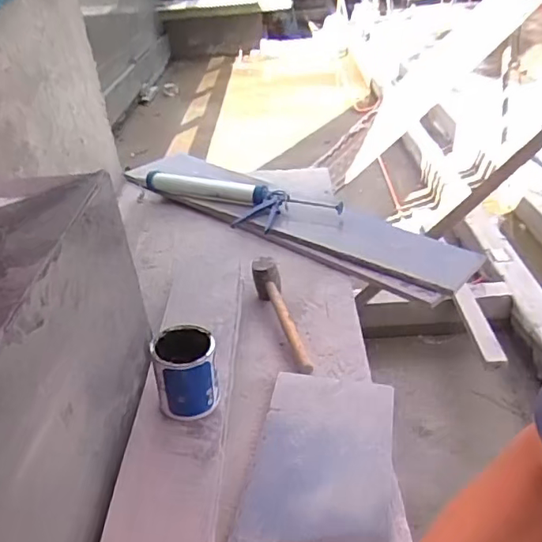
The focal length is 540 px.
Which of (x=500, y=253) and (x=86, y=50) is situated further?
(x=500, y=253)

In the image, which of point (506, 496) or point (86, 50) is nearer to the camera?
point (506, 496)

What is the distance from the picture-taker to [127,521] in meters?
0.705

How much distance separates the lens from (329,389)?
1024mm

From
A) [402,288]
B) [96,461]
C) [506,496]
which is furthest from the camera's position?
[402,288]

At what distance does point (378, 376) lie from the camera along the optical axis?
214.9cm

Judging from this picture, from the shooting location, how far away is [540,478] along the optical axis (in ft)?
1.271

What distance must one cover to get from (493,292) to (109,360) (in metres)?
2.004

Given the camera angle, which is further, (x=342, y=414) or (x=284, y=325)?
(x=284, y=325)

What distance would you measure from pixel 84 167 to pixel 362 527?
1.330 m

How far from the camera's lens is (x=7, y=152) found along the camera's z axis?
126.4cm

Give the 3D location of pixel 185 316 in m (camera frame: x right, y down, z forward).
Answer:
(-0.178, 0.096, 1.121)

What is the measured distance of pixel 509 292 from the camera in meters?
2.400

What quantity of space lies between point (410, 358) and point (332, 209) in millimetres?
962

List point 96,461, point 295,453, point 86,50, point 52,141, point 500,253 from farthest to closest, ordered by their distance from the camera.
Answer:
1. point 500,253
2. point 86,50
3. point 52,141
4. point 295,453
5. point 96,461

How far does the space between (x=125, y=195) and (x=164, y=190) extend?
0.198 meters

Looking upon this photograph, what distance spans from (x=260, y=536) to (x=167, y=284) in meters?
0.799

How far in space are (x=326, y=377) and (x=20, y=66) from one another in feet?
3.428

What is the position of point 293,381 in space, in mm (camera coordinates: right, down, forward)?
(44, 216, 1034)

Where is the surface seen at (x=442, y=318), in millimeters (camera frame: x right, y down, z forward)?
(772, 214, 2402)

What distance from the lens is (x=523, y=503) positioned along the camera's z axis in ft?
1.268

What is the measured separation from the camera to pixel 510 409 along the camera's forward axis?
2.030 m

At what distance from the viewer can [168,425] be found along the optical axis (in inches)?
34.39
